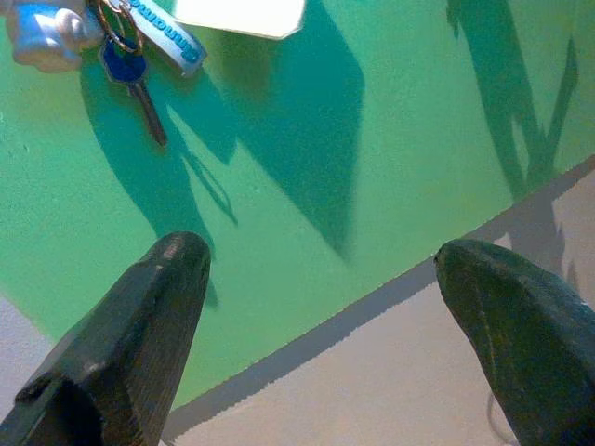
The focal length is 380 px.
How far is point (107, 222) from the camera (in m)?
0.194
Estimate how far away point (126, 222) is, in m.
0.198
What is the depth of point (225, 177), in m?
0.212
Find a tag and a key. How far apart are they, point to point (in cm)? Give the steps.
Tag: at (155, 23), depth: about 15.3 cm
Key: at (125, 67), depth: about 15.5 cm
Gap across the image: about 2.2 cm
Depth gap = 15.5 - 15.3 = 0.2 cm
Total distance = sqrt(gap across the image^2 + depth gap^2) = sqrt(2.2^2 + 0.2^2) = 2.2 cm
